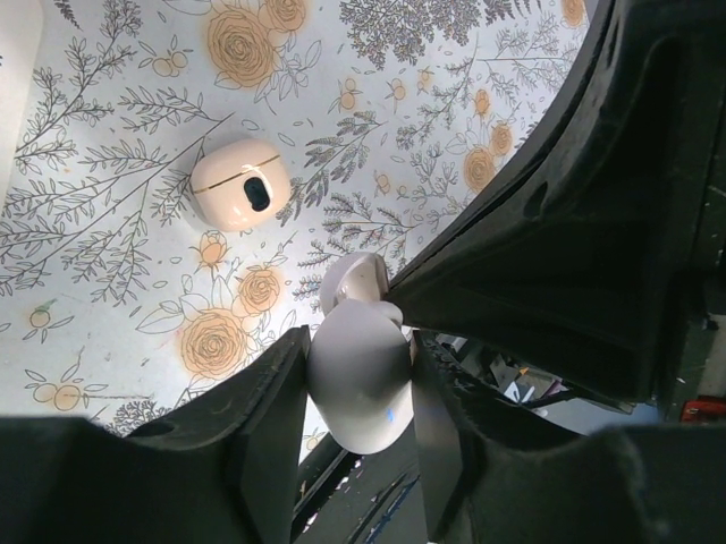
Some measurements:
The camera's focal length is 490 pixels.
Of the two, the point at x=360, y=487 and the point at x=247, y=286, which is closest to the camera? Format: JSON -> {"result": "point at x=247, y=286"}
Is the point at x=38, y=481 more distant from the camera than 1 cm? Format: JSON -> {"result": true}
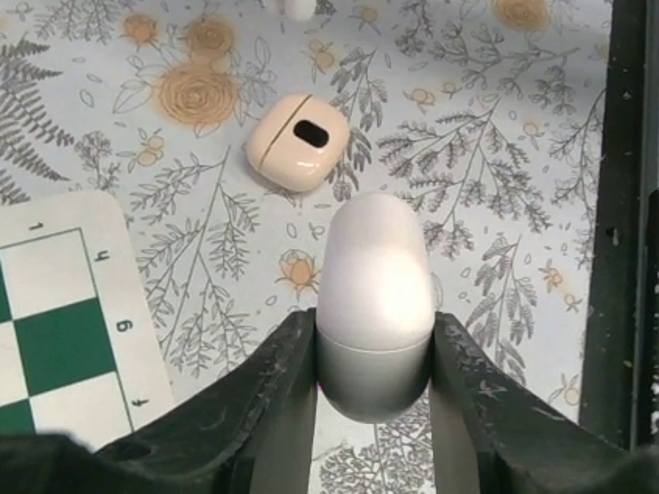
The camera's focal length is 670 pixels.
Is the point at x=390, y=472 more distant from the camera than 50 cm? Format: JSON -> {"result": false}
